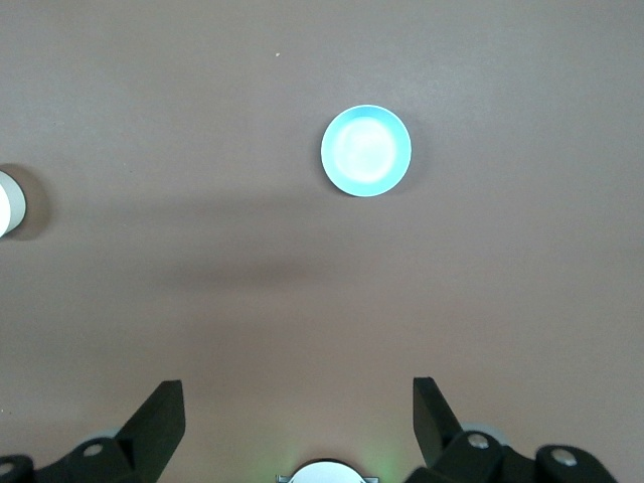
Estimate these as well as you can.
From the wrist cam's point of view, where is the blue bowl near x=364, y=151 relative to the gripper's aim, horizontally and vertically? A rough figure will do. Needs 72 millimetres to the right and 144 millimetres up to point at the blue bowl near x=364, y=151.
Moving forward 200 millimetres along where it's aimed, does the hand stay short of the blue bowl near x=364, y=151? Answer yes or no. yes
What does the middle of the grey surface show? Soft, darker horizontal streaks
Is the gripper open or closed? It is open
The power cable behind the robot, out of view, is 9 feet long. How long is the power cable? The power cable is 9 feet long.
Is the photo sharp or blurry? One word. Sharp
